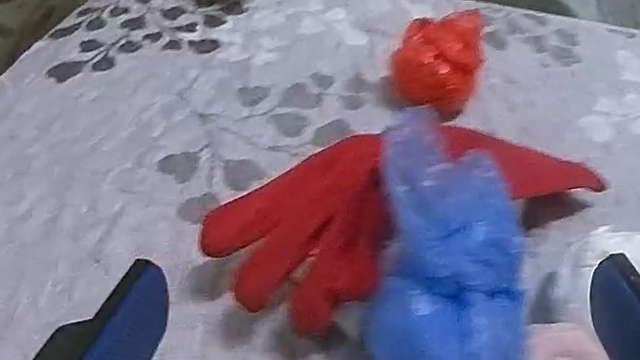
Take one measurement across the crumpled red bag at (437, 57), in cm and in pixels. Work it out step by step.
Physical size ≈ 5.2 cm
Opposite edges: (398, 44), (480, 71)
Size in pixels = sqrt((480 - 398)^2 + (71 - 44)^2) = 86 px
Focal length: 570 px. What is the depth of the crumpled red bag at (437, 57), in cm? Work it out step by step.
Distance = focal length * physical size / size in pixels = 570 * 5.2 / 86 = 34.5 cm
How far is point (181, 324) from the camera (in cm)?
21.2
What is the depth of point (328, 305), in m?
0.188
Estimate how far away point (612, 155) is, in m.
0.321
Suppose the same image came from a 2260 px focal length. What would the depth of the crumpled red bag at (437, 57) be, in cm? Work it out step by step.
Distance = focal length * physical size / size in pixels = 2260 * 5.2 / 86 = 136.7 cm
